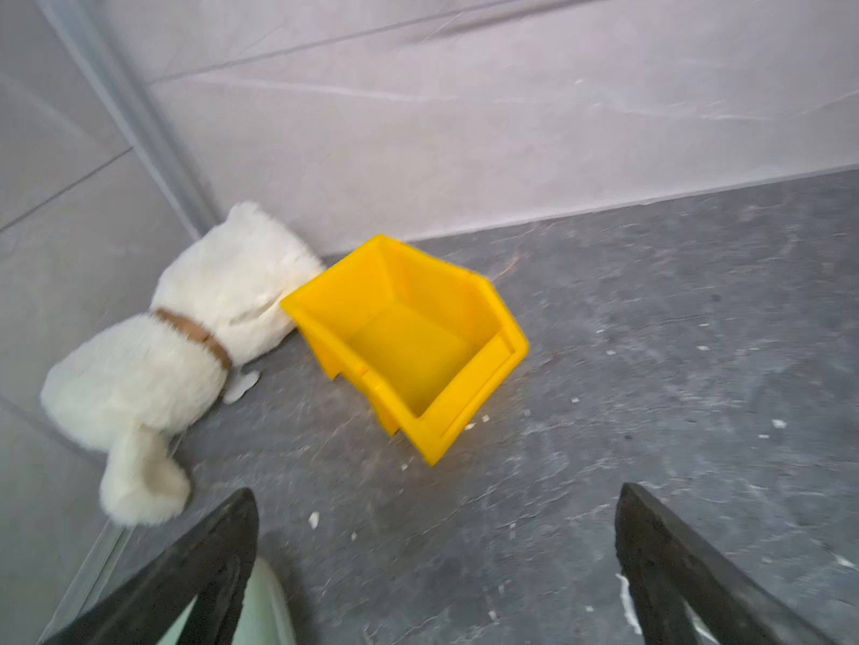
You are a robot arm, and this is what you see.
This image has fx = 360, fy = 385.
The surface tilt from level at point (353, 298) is 86°.
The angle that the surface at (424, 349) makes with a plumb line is 89°.
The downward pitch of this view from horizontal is 43°.
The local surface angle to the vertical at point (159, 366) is 42°.
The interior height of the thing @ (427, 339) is 7.3cm.
